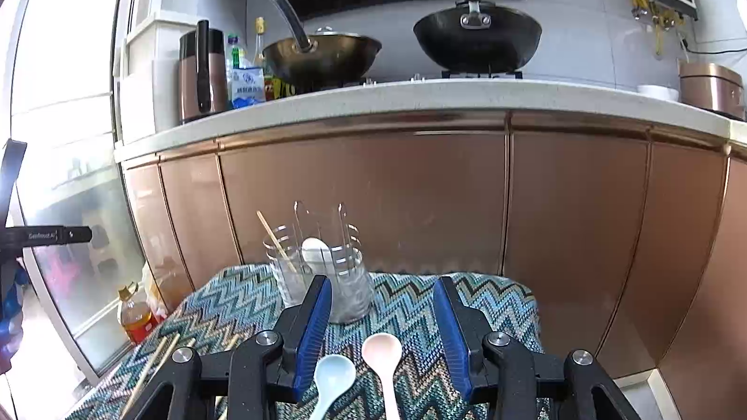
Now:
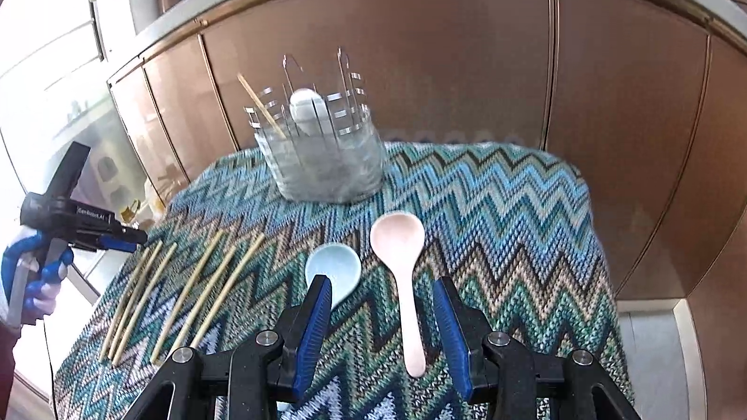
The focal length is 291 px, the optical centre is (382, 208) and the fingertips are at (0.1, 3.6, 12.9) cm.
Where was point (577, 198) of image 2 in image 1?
[523, 314]
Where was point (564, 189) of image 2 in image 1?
[513, 308]
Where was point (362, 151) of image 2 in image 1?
[356, 286]
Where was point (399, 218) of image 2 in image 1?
[382, 337]
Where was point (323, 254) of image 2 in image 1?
[325, 362]
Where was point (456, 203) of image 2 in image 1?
[426, 324]
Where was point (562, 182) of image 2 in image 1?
[511, 302]
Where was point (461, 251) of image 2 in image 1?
[429, 360]
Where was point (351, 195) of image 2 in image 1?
[345, 318]
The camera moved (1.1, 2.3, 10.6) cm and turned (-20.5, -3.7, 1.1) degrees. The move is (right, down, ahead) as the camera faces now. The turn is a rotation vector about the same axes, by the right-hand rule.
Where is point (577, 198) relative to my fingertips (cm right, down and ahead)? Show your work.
Same point in image 1: (523, 314)
Lens distortion: too large to triangulate
Depth: about 27.0 cm
Right of the camera: about 21.6 cm
Down from the camera: about -1.1 cm
From the fingertips = (right, down, depth) - fingertips = (21.6, -1.1, 27.0) - (0.1, 3.6, 12.9) = (21.5, -4.7, 14.1) cm
If I closed now, would that point be between the fingertips? no
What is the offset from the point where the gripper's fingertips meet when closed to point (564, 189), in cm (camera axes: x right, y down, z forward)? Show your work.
Same point in image 1: (513, 308)
Lens distortion: too large to triangulate
Depth: about 28.0 cm
Right of the camera: about 20.5 cm
Down from the camera: about -2.1 cm
From the fingertips = (right, down, depth) - fingertips = (20.5, -2.1, 28.0) - (0.1, 3.6, 12.9) = (20.4, -5.7, 15.1) cm
If I closed now, would that point be between the fingertips? no
